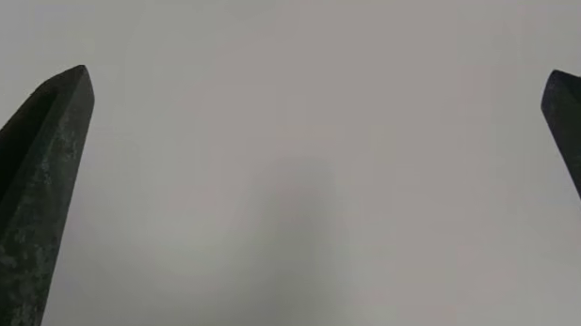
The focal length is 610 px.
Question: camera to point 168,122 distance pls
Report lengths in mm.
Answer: ~275 mm

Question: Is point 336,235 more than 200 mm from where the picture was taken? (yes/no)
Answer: Yes

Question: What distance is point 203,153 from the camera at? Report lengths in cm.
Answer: ~26.7 cm

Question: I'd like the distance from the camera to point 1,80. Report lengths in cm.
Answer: ~29.6 cm

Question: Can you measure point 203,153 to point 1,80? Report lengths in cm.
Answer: ~11.6 cm

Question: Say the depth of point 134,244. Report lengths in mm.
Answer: ~255 mm

